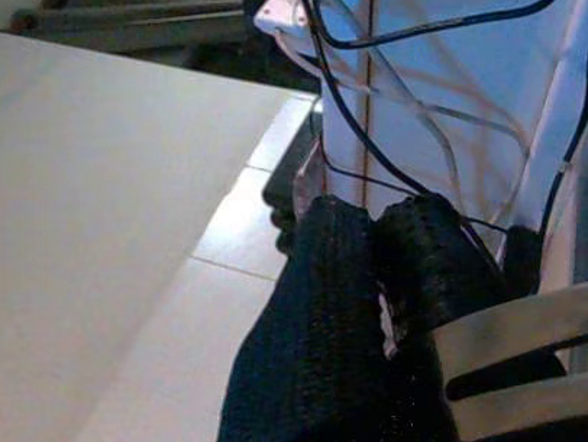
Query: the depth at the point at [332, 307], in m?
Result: Depth: 0.066 meters.
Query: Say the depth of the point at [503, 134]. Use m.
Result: 0.508 meters from the camera.
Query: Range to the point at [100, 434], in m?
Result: I'd say 0.935 meters.
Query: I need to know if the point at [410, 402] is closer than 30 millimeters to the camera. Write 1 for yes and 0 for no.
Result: 0
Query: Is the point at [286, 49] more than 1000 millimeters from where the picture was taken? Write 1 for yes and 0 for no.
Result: 0
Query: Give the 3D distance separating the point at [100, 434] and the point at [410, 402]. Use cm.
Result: They're about 97.2 centimeters apart.
